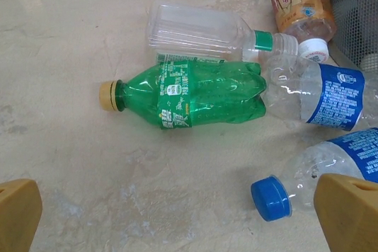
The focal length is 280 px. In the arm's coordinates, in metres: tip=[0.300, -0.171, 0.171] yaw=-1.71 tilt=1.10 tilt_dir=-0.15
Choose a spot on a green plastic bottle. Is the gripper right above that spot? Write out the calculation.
Green plastic bottle: at (197, 93)
Going straight down, the gripper lands at: (171, 249)
Error right in the picture ≈ 0.023 m
Error up in the picture ≈ 0.121 m
Picture right, in the arm's axes = (cos(yaw), sin(yaw)) = (cos(-1.71), sin(-1.71)) = (-0.139, -0.990)
Picture up, in the arm's axes = (-sin(yaw), cos(yaw)) = (0.990, -0.139)
Move = error right × picture right + error up × picture up = 0.023 × (-0.139, -0.990) + 0.121 × (0.990, -0.139) = (0.117, -0.040) m
Target = tip + move = (0.300, -0.171) + (0.117, -0.040) = (0.417, -0.211) m
Length of the move = √(0.117² + (-0.040)²) = 0.124 m
Lined up (within 0.02 m)? 0.124 ≥ 0.02, so no
